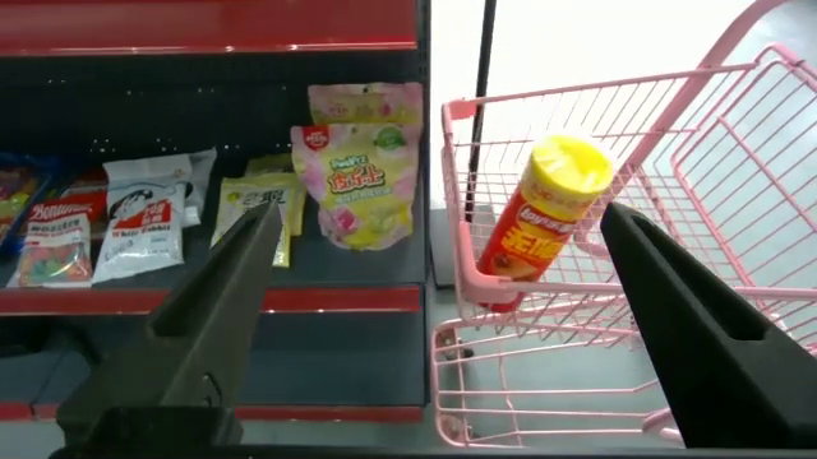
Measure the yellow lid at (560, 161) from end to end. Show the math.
Physical size ≈ 6.2 cm
Opposite edges: (533, 152), (610, 178)
Size in the image = sqrt((610 - 533)^2 + (178 - 152)^2) = 81 px
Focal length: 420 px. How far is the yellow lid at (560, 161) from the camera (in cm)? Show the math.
Depth = focal length * physical size / size in the image = 420 * 6.2 / 81 = 32.1 cm
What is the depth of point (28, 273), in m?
0.64
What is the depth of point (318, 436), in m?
0.91
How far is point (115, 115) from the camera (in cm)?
73.0
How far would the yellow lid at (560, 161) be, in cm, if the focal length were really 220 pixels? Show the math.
Depth = focal length * physical size / size in the image = 220 * 6.2 / 81 = 16.8 cm
